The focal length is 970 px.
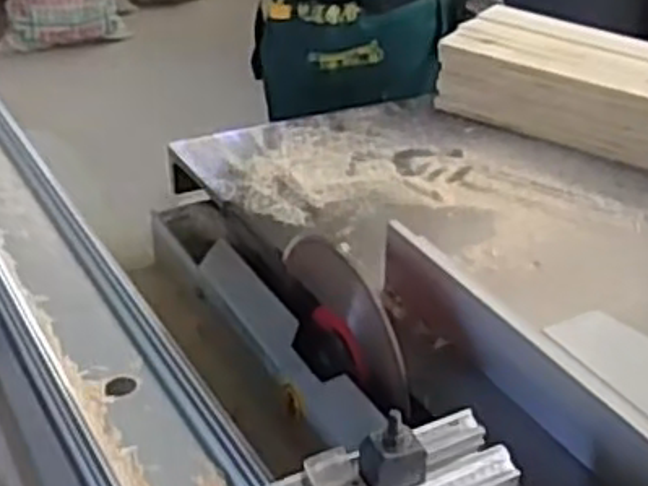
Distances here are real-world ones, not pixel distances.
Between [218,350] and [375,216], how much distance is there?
25.7 centimetres

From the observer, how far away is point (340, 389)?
100.9cm

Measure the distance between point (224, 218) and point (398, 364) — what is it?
46.4 centimetres

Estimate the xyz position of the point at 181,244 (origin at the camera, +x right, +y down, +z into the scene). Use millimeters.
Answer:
(-184, 4, 1312)

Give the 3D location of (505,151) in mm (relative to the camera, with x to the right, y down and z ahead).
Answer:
(260, -127, 1371)

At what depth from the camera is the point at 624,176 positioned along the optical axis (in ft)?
4.307

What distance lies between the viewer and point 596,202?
1255 millimetres

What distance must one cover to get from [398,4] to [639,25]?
4.187ft

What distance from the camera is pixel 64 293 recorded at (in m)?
1.221

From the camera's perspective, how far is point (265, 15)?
71.33 inches

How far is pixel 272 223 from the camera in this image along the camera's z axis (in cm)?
119.4

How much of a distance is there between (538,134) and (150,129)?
1093 millimetres

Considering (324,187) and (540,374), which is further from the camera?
(324,187)

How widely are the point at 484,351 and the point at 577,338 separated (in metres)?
0.089

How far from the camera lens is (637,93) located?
4.250 ft

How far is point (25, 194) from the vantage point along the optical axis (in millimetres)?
1420

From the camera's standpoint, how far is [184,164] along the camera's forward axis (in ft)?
4.330

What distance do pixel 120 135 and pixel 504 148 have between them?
107.3 centimetres

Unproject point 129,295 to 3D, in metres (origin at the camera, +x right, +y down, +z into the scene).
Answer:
(-0.234, 0.065, 1.214)
